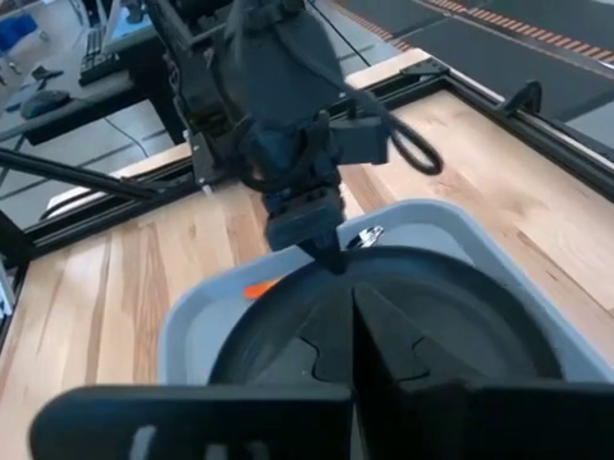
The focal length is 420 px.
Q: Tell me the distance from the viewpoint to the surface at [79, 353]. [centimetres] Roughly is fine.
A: 48 centimetres
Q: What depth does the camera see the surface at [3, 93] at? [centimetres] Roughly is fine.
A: 422 centimetres
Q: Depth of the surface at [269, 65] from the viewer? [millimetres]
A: 232 millimetres
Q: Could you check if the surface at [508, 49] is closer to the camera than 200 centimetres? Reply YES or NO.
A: NO
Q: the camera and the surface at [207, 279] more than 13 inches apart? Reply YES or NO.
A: YES
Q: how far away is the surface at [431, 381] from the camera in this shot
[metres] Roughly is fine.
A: 0.06 metres
